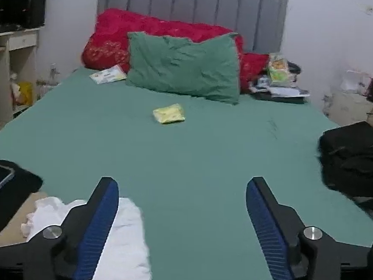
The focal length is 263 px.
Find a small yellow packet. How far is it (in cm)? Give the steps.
Position in the image: (169, 114)
Edges: (154, 119), (183, 111)
Apparent span = √((183 - 154)² + (119 - 111)²) = 30 px
Physical span ≈ 11.9 cm
Depth = focal length × physical span / apparent span = 263 × 11.9 / 30 = 104.3 cm
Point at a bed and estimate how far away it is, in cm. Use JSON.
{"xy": [207, 166], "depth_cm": 76.4}
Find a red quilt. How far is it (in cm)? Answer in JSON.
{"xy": [118, 35], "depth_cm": 155.7}
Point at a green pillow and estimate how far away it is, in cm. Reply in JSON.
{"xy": [186, 67], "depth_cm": 135.6}
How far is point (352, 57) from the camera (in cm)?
209.1
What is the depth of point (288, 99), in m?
1.454
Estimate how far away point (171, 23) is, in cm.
171.1
